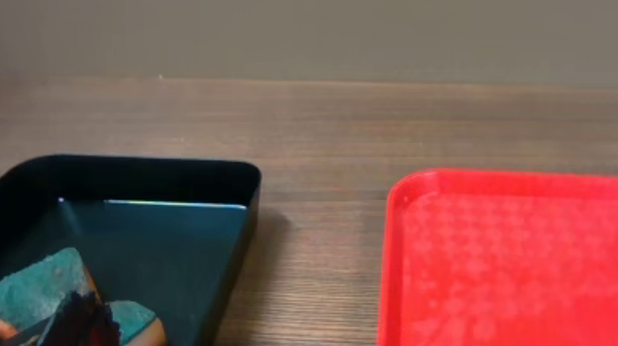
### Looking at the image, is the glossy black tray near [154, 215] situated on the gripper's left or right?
left

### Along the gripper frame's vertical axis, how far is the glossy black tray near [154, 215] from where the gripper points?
down by 146 millimeters

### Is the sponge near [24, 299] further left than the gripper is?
yep

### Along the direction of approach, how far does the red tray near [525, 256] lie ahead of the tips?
215 millimeters

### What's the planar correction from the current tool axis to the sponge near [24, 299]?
left by 186 millimeters and down by 123 millimeters

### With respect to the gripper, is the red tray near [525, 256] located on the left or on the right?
right

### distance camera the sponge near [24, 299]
274 millimeters

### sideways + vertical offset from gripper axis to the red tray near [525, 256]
right by 106 millimeters and down by 153 millimeters

